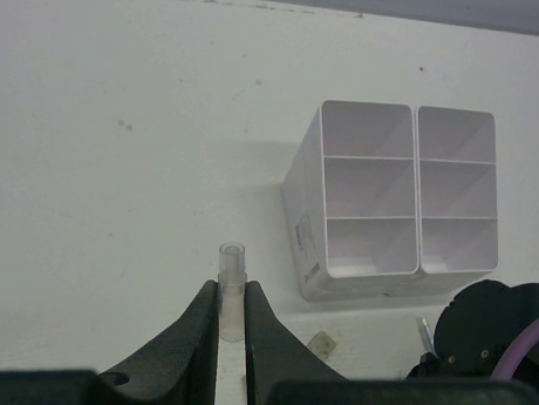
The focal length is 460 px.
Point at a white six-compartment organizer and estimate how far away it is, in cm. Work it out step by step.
Pixel: (390, 187)
Edge pixels: (284, 201), (496, 195)
Apparent size = sqrt((496 - 284)^2 + (201 - 195)^2) = 212 px
Real size: about 21.4 cm
Depth = focal length * real size / apparent size = 460 * 21.4 / 212 = 46.4 cm
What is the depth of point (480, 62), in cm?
71.3
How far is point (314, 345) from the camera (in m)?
0.43
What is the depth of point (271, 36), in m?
0.62
